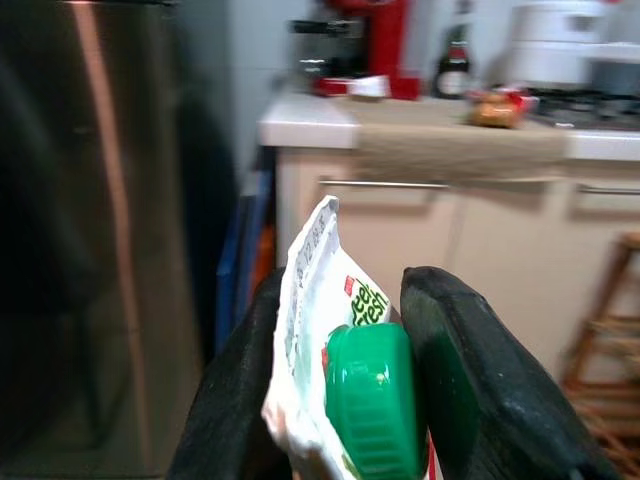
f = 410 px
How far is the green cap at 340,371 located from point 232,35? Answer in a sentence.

The 3D distance between the green cap at 340,371 and point 232,35 comes to 109.6 cm.

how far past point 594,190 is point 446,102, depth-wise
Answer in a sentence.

Relative to the camera, point 446,102 is deeper than point 594,190 by 25.2 cm.

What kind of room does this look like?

A kitchen

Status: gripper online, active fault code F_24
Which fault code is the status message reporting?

F_24

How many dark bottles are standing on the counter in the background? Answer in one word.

One

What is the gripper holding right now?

A white pouch with a green cap

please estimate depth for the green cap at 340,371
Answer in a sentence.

The green cap at 340,371 appears at a camera distance of 7.1 cm.

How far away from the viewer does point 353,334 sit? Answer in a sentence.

Along the camera's viewing axis, point 353,334 is 7.7 cm out.

